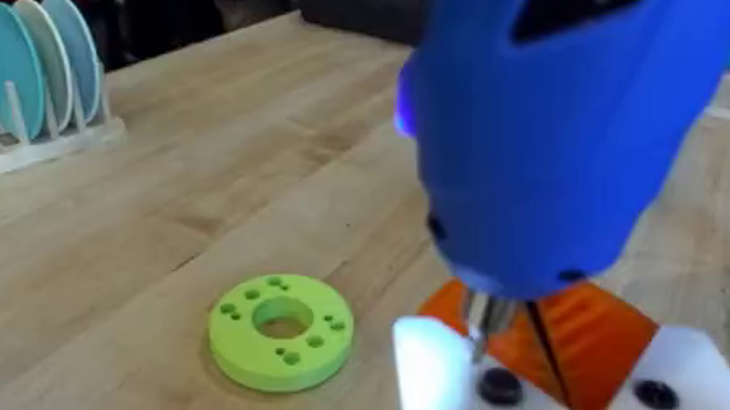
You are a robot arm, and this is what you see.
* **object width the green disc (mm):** 85
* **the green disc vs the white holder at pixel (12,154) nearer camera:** green disc
